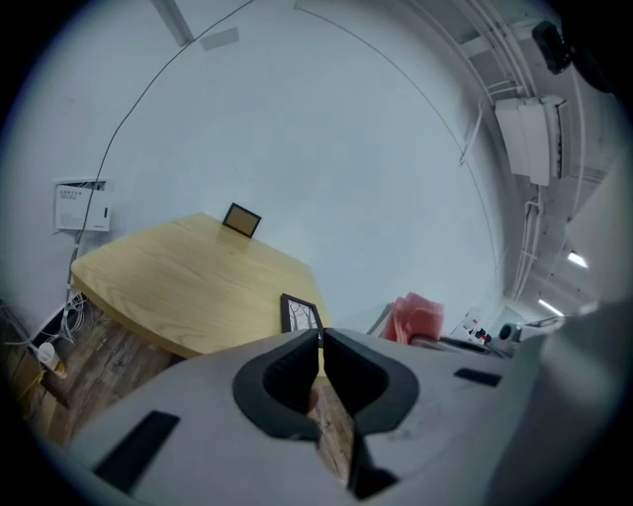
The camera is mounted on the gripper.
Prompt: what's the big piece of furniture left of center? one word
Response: table

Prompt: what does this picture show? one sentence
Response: A wide-angle gripper camera view of a wooden table by a white wall, with black gripper jaws in the foreground.

Prompt: From where the camera stands, is the surface at (276, 358) or the surface at (358, 339) closer?
Response: The surface at (276, 358)

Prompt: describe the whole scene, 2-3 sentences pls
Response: A fisheye view of a room with a light wood table against a plain white wall, with two small dark-framed items on it. Black gripper jaws are at the bottom center, and something pink is just beyond them to the right. There's an open wall box with cables on the left, and pipes and lights along the ceiling on the right.

Prompt: I'd like the distance from the camera to the point @ (417, 317). Roughly is fine.
Response: Approximately 12 centimetres

